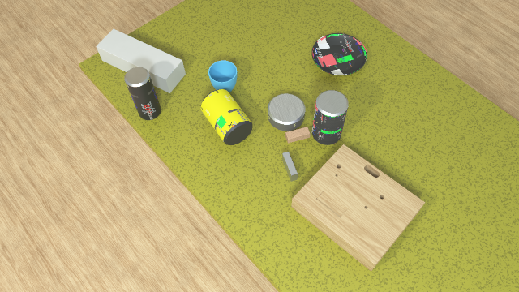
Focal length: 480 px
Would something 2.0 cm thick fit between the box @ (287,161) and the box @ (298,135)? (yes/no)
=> yes
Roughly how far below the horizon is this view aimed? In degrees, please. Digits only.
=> 60
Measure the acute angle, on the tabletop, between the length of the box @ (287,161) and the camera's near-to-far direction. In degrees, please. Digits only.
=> 16
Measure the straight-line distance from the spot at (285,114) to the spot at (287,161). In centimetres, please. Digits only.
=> 11.5
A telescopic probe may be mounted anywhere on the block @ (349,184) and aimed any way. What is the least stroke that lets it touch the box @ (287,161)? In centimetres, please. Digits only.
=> 3.1
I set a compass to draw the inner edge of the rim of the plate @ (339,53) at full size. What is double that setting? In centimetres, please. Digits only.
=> 13.1
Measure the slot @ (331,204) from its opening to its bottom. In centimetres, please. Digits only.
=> 0.3
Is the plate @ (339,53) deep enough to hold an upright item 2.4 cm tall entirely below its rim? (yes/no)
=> no
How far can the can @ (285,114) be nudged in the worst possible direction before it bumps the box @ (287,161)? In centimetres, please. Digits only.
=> 6.7
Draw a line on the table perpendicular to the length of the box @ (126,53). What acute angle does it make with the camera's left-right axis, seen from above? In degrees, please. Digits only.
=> 58
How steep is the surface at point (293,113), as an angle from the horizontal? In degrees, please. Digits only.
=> 0
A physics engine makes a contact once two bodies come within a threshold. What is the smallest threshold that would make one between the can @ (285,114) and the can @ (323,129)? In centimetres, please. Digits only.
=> 2.6
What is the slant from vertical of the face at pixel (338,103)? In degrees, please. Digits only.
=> 90
